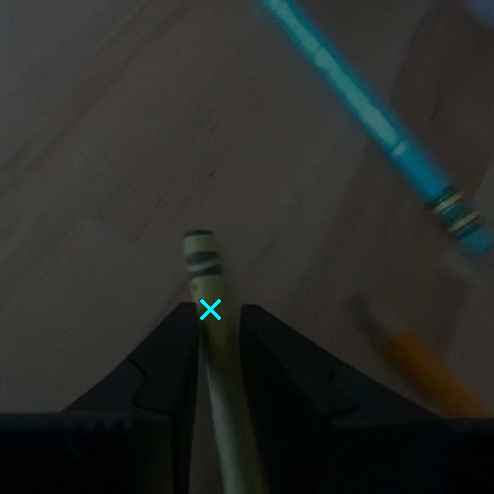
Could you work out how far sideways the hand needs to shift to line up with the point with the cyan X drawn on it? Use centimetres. Probably 0.4 centimeters left.
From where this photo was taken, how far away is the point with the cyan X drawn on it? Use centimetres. Around 10.9 centimeters.
